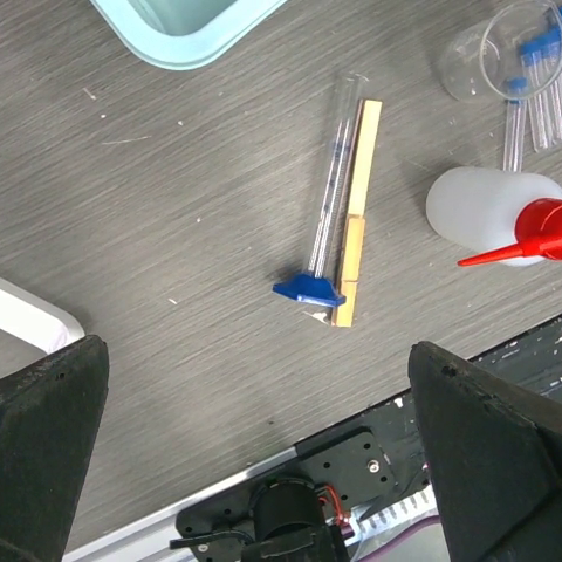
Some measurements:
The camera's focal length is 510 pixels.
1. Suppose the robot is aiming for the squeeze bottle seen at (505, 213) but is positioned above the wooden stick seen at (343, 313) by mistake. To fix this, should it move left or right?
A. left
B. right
B
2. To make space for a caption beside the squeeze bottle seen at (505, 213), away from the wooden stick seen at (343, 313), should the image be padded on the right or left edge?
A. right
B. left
A
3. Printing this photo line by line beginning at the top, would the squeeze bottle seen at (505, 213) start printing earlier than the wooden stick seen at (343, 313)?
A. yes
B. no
A
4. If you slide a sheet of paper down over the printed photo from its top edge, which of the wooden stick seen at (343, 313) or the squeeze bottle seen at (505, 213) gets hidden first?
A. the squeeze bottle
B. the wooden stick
A
